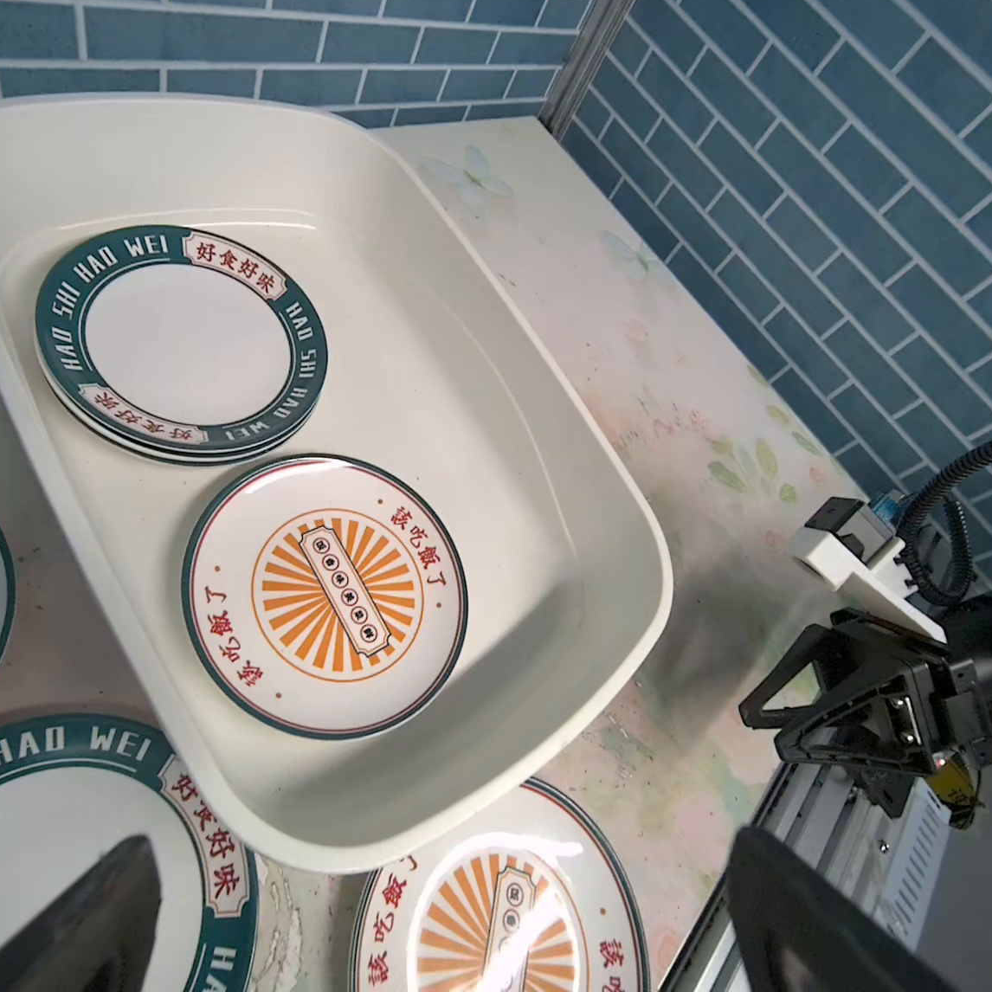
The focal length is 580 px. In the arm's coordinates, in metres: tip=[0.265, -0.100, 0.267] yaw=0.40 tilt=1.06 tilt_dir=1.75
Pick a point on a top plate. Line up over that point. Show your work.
Top plate: pixel (177, 330)
Spot straight below the gripper: (253, 891)
Offset right in the image ~ -0.101 m
Offset up in the image ~ 0.312 m
Image right, in the arm's axes = (cos(yaw), sin(yaw)) = (cos(0.40), sin(0.40)) = (0.921, 0.389)
Image up, in the arm's axes = (-sin(yaw), cos(yaw)) = (-0.389, 0.921)
Move = offset right * image right + offset up * image up = -0.101 * (0.921, 0.389) + 0.312 * (-0.389, 0.921) = (-0.214, 0.248) m
Goal = tip + move = (0.265, -0.100) + (-0.214, 0.248) = (0.051, 0.148) m
Length of the move = sqrt((-0.214)**2 + 0.248**2) = 0.328 m
Lined up before moving (within 0.02 m)? 0.328 >= 0.02, so no
